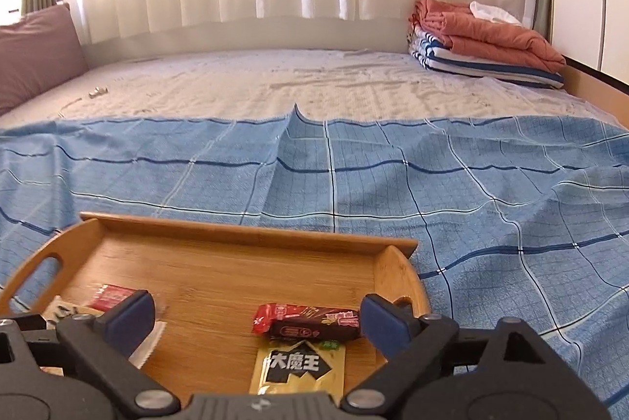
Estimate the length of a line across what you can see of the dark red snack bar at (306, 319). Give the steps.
Actual size ~ 2.5 cm
Edges: (305, 339), (308, 306)
Apparent size = sqrt((308 - 305)**2 + (339 - 306)**2) = 33 px
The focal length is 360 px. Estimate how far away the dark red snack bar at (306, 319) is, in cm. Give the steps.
Distance = focal length * actual size / apparent size = 360 * 2.5 / 33 = 27.3 cm
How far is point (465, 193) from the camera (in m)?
0.431
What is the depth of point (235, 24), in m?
1.428
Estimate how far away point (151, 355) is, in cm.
25.8
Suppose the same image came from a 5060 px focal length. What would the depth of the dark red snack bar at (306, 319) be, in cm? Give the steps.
Distance = focal length * actual size / apparent size = 5060 * 2.5 / 33 = 383.3 cm
